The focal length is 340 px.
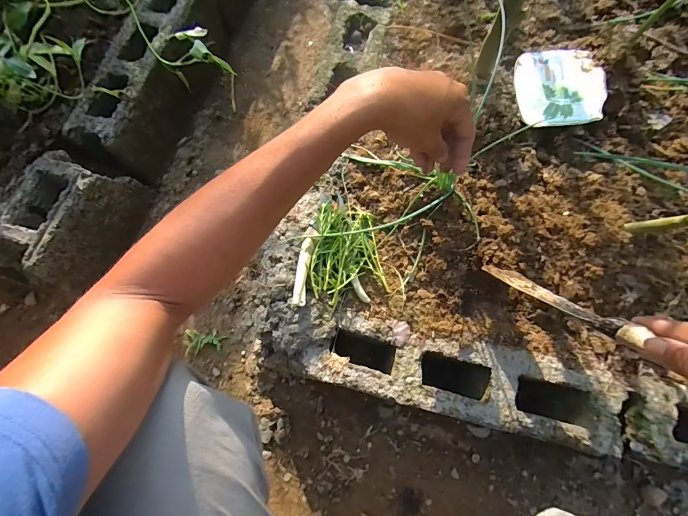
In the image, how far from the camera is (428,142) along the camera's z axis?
11.03 inches

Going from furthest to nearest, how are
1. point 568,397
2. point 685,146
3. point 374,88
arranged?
point 685,146 → point 568,397 → point 374,88

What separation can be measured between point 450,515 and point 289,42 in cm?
101.2

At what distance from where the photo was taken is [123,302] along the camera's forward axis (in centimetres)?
23.1

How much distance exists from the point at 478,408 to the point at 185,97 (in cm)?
75.4

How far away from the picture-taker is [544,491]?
519 millimetres

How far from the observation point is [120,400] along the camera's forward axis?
19.0 cm

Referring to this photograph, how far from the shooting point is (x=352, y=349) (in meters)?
0.624

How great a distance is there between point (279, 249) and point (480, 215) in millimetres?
264

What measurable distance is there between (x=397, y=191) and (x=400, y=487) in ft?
1.484

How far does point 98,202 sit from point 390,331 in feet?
1.716

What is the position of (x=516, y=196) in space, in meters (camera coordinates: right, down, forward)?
(0.248, -0.088, 0.484)

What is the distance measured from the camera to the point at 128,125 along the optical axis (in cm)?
57.6

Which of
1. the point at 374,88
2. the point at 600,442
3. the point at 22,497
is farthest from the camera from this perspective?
the point at 600,442

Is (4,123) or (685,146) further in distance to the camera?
(4,123)

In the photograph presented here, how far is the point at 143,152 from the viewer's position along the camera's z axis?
0.624 meters

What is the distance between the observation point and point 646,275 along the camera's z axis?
410 millimetres

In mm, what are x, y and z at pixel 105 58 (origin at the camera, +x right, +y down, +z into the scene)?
(-419, -352, 593)

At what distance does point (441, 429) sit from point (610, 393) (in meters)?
0.245

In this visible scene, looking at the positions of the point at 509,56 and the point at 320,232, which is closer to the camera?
the point at 320,232

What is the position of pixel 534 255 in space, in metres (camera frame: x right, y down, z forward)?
(0.255, -0.004, 0.449)

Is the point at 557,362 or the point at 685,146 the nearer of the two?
the point at 557,362

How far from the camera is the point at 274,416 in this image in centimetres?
54.0
